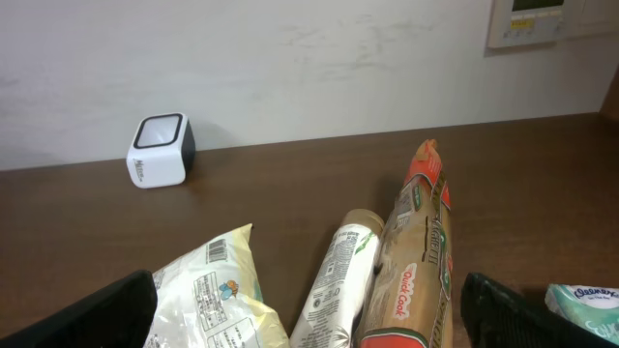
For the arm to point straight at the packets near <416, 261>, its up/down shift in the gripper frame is 3.6 in down.
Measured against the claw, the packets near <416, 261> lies right.
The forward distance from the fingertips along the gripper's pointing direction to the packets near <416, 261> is 4.7 in.
